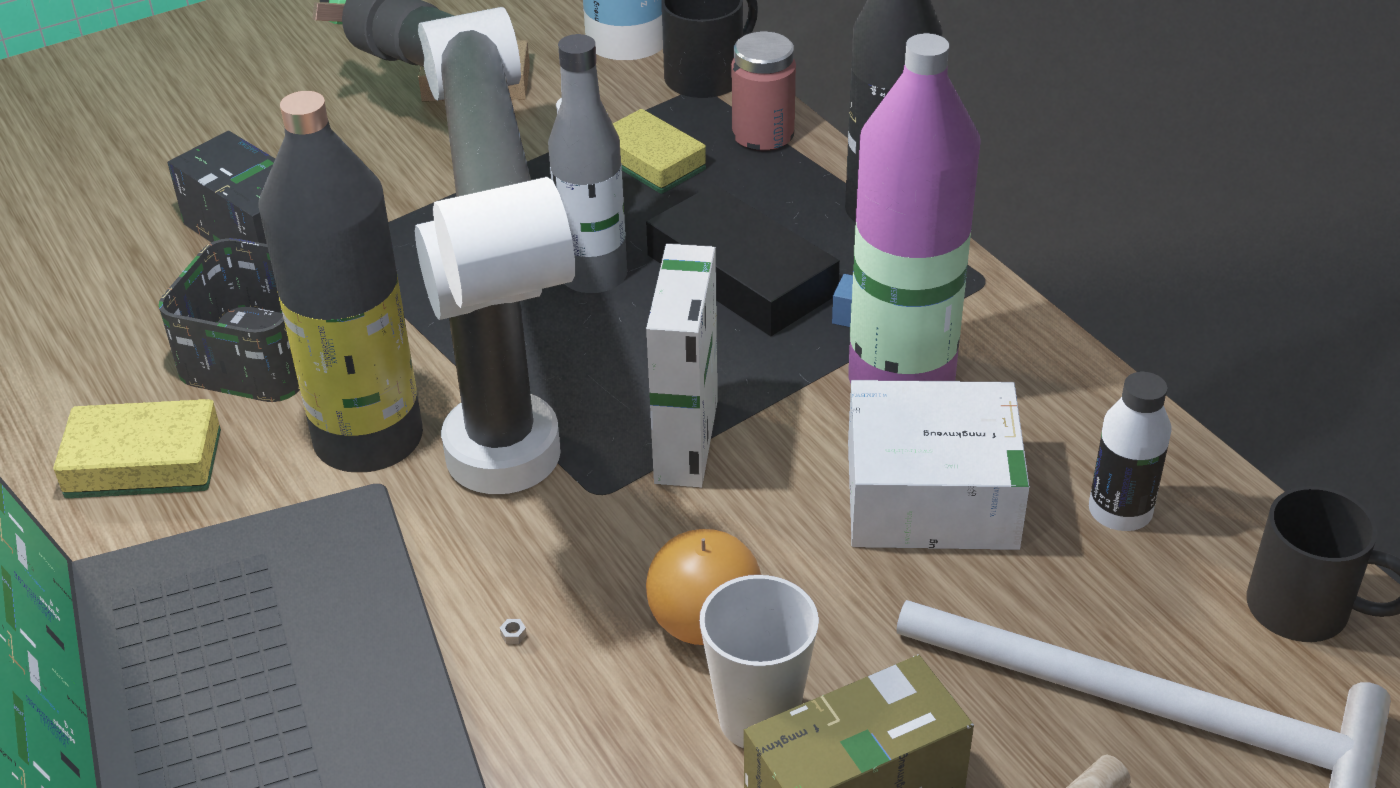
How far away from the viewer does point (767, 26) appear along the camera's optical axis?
10.501ft

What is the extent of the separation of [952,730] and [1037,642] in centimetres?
14.4

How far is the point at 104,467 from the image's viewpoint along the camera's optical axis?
1338mm

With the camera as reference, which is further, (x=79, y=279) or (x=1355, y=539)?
(x=79, y=279)

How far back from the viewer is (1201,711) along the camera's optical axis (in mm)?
1160

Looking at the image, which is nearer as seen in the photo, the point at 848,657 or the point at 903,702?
the point at 903,702

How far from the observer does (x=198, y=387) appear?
145.2 cm

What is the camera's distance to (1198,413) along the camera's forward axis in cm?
240.8

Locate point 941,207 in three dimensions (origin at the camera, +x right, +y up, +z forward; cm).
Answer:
(17.7, 13.6, 128.3)

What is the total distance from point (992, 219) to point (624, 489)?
5.008 ft

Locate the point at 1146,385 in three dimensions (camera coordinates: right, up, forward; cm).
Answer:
(31.8, 0.6, 124.8)

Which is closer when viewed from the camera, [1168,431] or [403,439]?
[1168,431]

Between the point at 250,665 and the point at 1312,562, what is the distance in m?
0.728

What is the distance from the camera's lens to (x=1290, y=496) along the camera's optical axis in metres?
1.226

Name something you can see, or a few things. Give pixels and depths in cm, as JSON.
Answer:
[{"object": "nut", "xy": [513, 626], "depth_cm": 124.9}]

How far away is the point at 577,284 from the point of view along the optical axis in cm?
153.3

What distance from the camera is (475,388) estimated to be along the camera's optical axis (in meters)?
1.303

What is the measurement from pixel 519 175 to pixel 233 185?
18.28 inches
